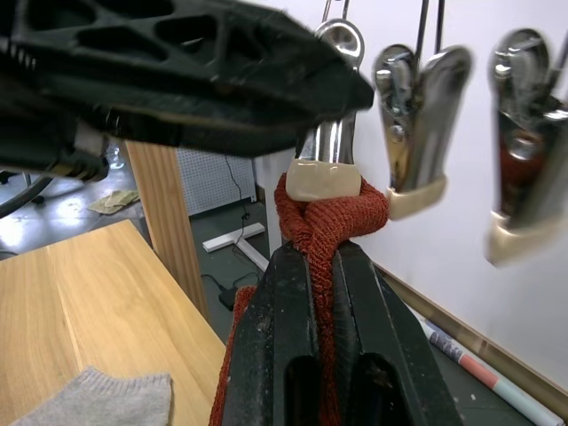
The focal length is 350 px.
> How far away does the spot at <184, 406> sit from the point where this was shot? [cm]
24.4 centimetres
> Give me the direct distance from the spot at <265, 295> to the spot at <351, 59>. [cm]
7.2 centimetres
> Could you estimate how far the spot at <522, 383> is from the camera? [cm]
85.8 centimetres
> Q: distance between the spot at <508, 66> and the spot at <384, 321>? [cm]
9.0 centimetres
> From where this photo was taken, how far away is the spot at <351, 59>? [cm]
10.0 centimetres
